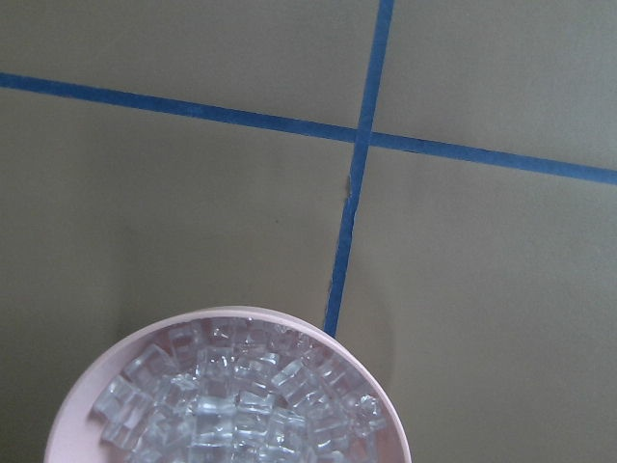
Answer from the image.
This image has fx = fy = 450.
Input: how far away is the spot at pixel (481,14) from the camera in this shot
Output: Around 31.2 cm.
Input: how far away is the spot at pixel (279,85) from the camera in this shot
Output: Around 31.6 cm.
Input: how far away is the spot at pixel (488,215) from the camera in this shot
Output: Around 32.7 cm.
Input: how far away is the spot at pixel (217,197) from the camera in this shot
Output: Around 32.4 cm.
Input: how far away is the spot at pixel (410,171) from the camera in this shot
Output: Around 32.3 cm.
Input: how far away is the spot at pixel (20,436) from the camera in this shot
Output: Around 34.1 cm.
